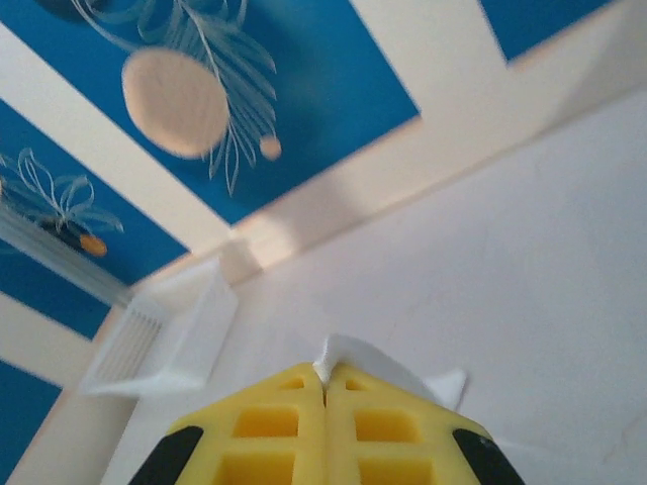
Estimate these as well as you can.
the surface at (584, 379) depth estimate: 34.6 centimeters
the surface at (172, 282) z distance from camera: 87.9 centimeters
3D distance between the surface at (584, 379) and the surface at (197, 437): 39.0 centimeters
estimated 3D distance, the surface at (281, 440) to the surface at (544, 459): 36.0 centimeters
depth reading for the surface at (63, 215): 81.1 centimeters
